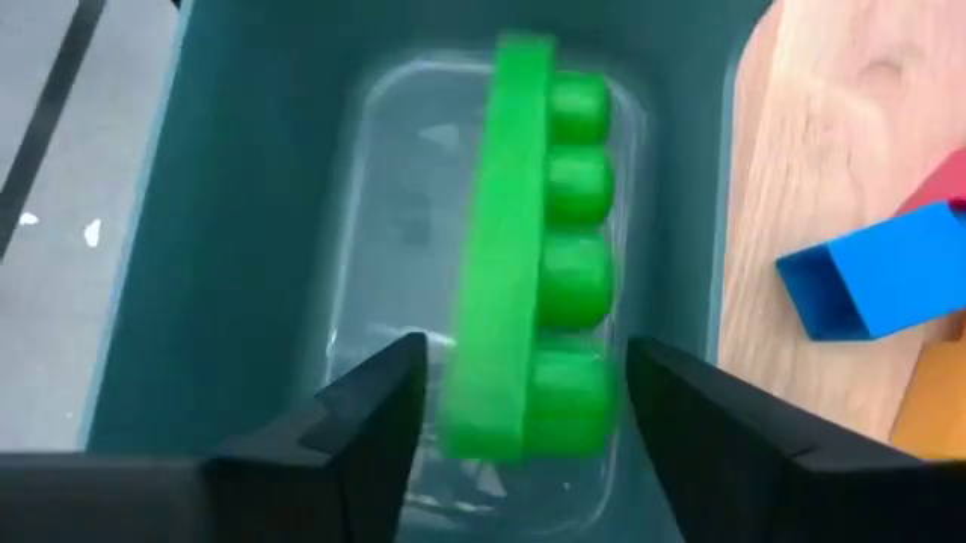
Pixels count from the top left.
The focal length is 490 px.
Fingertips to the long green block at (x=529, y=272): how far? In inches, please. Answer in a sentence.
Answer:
From the end effector fingertips to the long green block at (x=529, y=272) it is 0.8 inches.
